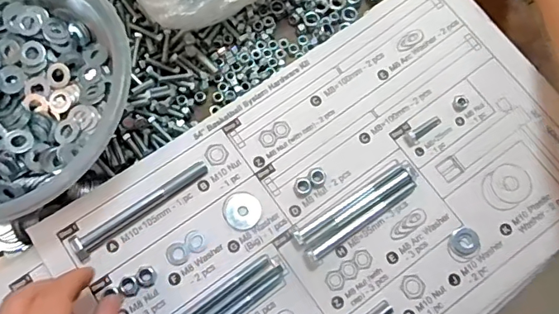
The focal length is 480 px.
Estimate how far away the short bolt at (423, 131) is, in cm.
38.0
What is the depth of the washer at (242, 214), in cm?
36.4
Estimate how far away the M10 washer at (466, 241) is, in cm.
36.0
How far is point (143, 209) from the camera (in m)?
0.345
